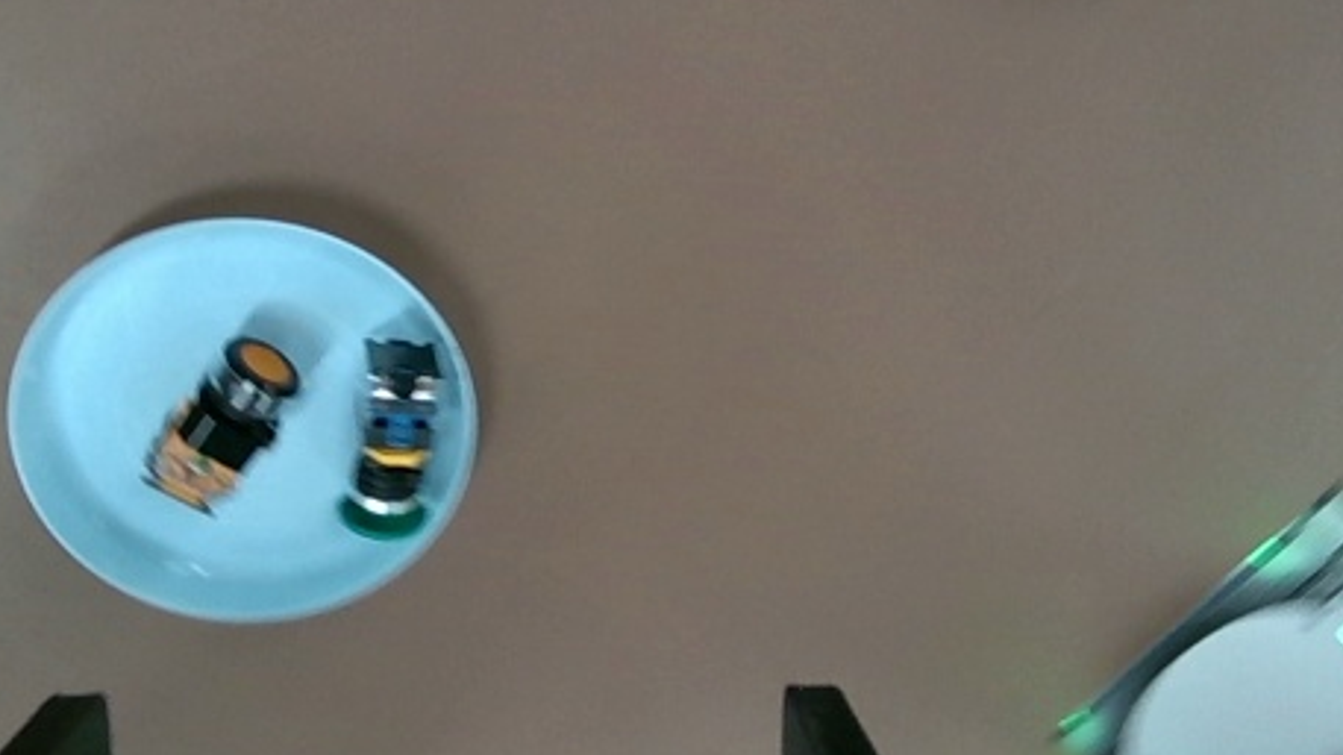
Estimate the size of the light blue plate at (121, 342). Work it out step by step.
Real span ~ 18.7 cm
Edges: (10, 421), (477, 421)
Apparent span = 477 - 10 = 467 px
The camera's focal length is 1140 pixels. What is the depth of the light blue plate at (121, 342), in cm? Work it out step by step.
Depth = focal length * real span / apparent span = 1140 * 18.7 / 467 = 45.6 cm
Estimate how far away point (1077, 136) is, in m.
0.484
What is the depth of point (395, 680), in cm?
54.1
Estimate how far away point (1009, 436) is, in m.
0.537
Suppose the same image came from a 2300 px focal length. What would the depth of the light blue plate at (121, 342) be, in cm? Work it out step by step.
Depth = focal length * real span / apparent span = 2300 * 18.7 / 467 = 92.1 cm
